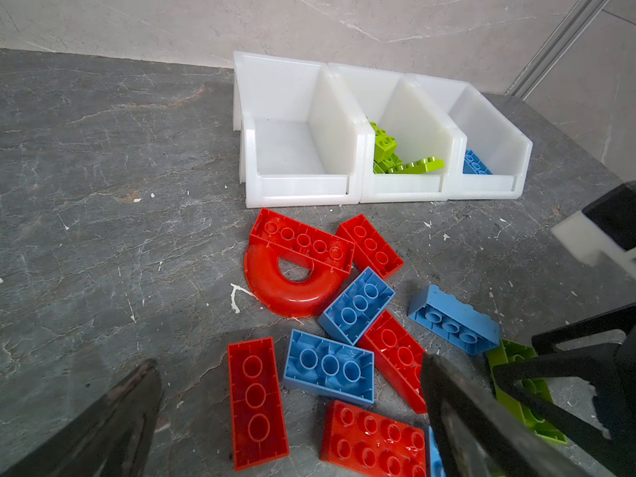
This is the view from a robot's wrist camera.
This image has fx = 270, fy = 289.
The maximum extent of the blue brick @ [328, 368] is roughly 6.4 cm.
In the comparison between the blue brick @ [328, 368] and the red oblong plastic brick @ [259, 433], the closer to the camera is the red oblong plastic brick.
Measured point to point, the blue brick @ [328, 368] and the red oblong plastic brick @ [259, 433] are 6.1 cm apart.
